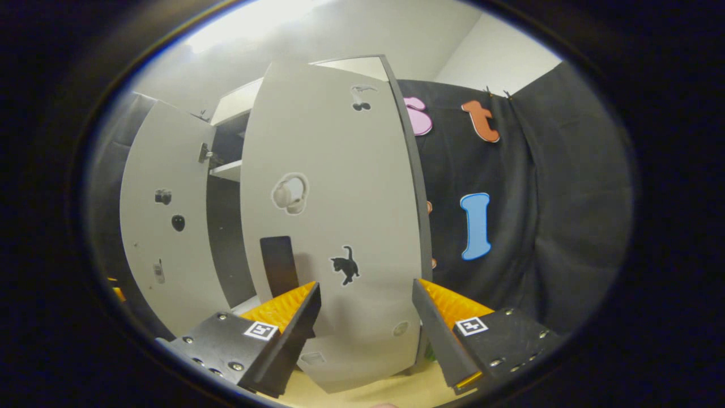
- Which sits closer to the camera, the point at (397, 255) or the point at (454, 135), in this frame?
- the point at (397, 255)
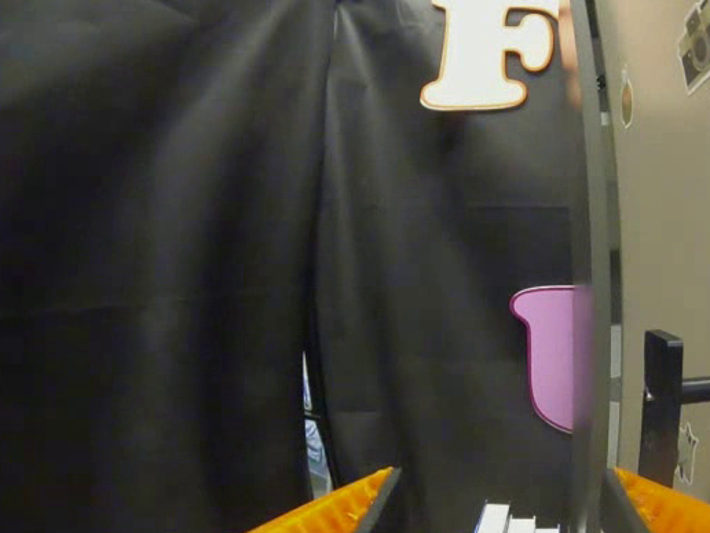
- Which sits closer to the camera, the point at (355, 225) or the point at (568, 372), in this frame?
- the point at (568, 372)
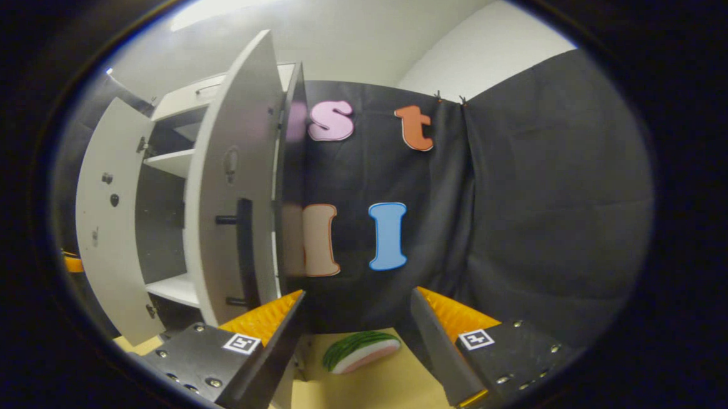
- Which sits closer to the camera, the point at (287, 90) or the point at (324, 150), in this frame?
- the point at (287, 90)
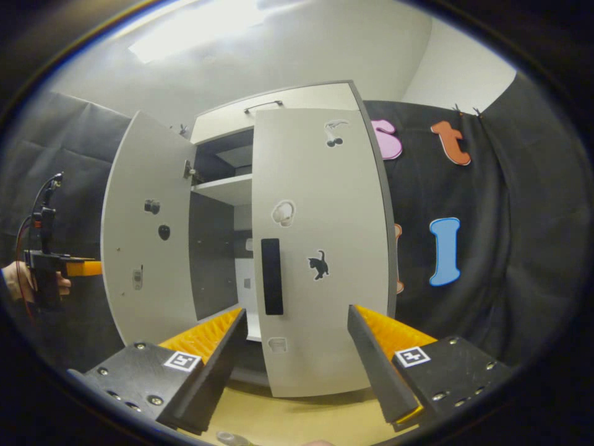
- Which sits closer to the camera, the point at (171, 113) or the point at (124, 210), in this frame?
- the point at (124, 210)
